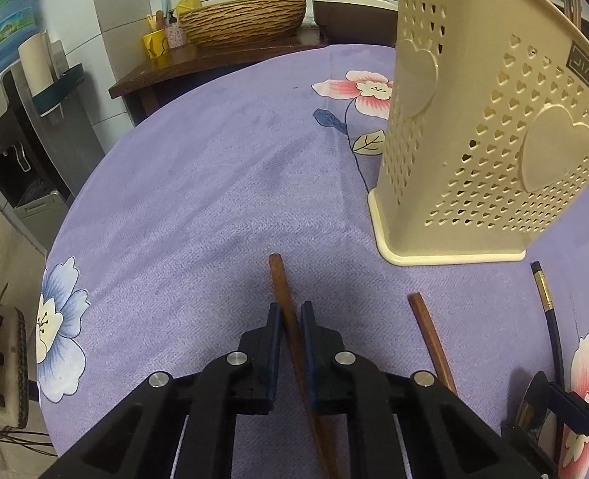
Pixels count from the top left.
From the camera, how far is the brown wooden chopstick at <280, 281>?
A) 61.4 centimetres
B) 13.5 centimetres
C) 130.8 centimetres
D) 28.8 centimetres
B
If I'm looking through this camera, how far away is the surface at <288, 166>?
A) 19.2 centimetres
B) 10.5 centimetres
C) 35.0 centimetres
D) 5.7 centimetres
A
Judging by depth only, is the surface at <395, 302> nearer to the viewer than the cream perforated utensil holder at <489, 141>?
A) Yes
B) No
B
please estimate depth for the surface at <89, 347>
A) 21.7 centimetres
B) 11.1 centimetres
B
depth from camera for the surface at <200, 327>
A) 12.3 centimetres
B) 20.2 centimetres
A
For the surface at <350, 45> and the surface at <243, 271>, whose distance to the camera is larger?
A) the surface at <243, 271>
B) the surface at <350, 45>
B
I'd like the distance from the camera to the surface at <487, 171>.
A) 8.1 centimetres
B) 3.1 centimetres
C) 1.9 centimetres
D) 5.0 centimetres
A
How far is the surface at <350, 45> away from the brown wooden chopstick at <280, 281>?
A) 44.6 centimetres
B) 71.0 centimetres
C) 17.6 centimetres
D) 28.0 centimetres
A
